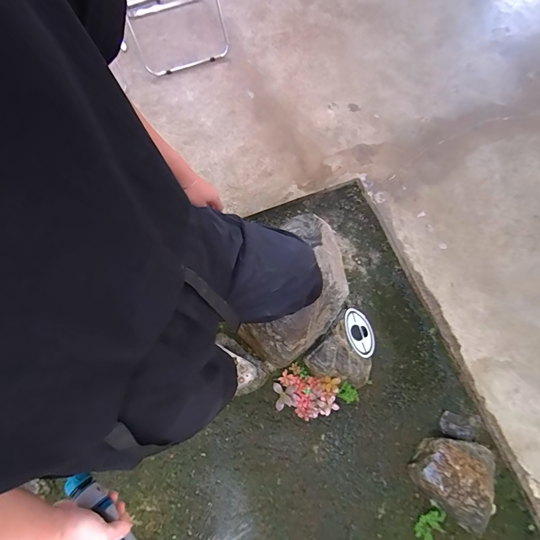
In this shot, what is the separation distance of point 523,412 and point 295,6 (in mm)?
2019

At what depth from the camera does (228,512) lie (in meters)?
1.020

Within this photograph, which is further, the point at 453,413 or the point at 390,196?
the point at 390,196

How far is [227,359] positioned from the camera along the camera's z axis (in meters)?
1.068

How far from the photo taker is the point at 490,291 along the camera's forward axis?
125.9 centimetres

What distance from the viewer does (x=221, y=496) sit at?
1045 mm

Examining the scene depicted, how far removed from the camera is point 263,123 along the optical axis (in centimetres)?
149.3

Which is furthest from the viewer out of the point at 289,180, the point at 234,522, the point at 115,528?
the point at 289,180

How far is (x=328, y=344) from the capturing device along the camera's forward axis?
1.159 meters

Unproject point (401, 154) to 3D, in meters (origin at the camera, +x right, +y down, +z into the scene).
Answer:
(0.567, -0.500, 1.448)

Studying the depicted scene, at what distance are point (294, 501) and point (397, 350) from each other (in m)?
0.610

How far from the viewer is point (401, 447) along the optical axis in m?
1.107

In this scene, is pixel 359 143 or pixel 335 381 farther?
pixel 359 143

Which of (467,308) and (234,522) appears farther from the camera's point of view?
(467,308)

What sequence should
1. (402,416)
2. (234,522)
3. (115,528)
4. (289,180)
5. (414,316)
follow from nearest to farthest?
(115,528)
(234,522)
(402,416)
(414,316)
(289,180)

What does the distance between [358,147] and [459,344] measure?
891 millimetres

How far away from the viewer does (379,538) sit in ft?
3.287

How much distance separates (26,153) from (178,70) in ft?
5.532

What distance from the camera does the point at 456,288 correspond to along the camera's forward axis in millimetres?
1270

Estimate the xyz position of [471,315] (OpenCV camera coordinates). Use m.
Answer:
(0.741, 0.166, 1.233)

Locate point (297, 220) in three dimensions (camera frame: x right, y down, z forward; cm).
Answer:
(10.6, -19.2, 130.4)

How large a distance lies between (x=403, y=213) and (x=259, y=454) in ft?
3.447

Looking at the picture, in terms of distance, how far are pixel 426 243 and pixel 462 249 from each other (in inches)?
5.67
